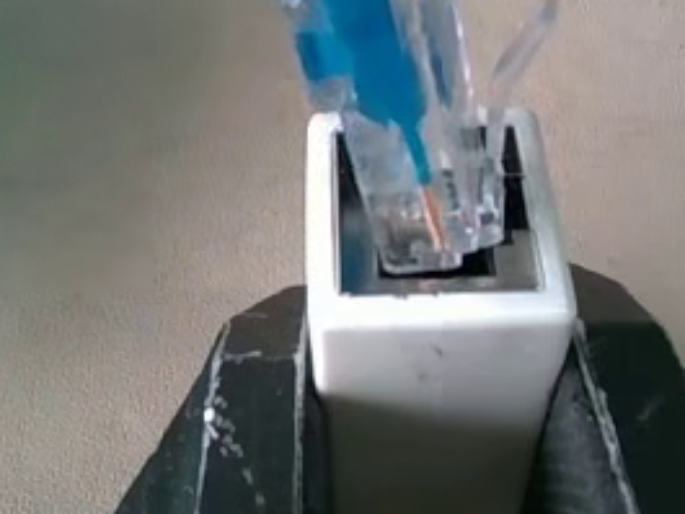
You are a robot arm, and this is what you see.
depth from camera for the tiny white coupler at pixel 427,365
7 cm
Please verify whether the lens is less than 10 cm from pixel 533,378. (Y/N)
Y
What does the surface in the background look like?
Plain, beige-grey and lightly textured
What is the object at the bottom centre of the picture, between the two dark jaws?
A white rectangular socket or coupler
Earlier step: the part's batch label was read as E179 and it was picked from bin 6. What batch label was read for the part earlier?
E179
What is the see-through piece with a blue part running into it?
It is a clear plastic connector plug on the end of a blue cable.
